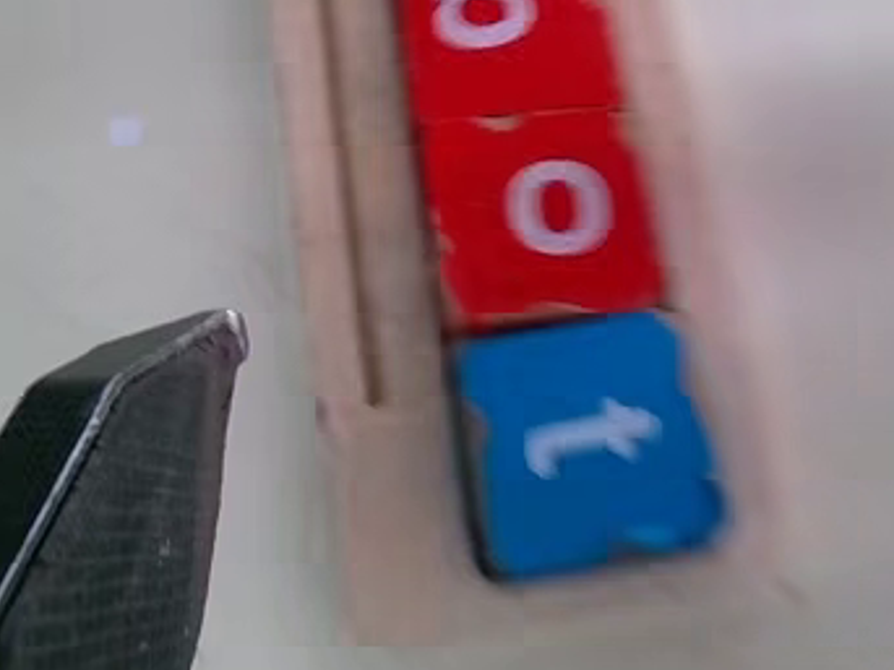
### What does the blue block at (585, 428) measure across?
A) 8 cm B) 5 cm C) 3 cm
C

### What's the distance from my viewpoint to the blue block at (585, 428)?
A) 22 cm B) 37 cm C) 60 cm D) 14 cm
D

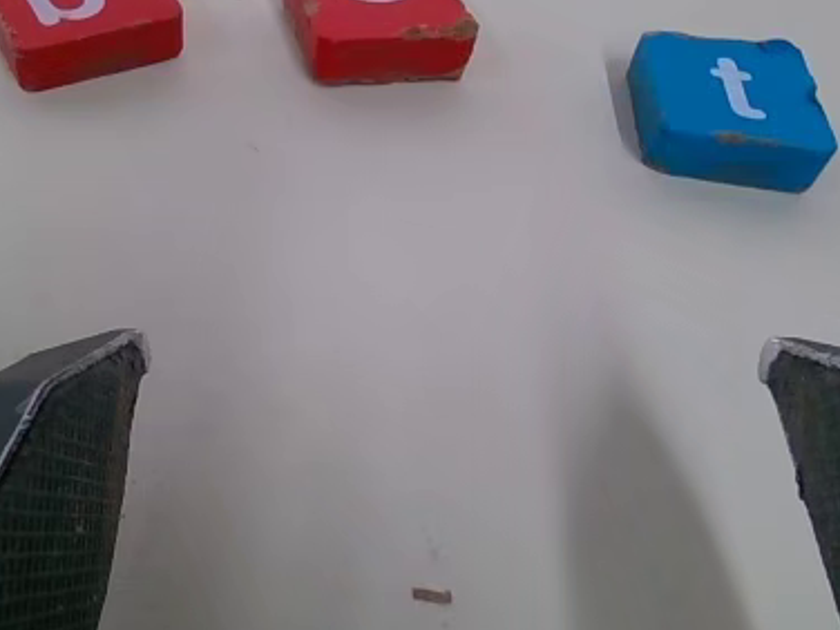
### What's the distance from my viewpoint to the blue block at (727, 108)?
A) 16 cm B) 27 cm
A

